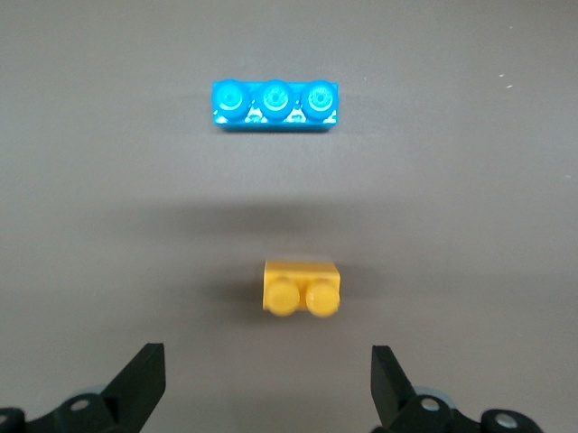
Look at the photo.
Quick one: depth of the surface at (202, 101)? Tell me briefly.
Measured from the camera, the surface at (202, 101) is 11.6in away.
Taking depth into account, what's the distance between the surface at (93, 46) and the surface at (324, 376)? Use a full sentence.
A string stretched from the surface at (93, 46) to the surface at (324, 376) would measure 14.1in.
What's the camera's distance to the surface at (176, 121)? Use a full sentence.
From where the picture was taken, the surface at (176, 121) is about 11.7in away.
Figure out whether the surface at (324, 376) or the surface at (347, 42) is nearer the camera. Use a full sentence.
Of the surface at (347, 42) and the surface at (324, 376), nearest the camera position is the surface at (347, 42).
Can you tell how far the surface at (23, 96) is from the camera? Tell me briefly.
The surface at (23, 96) appears at a camera distance of 11.3in.
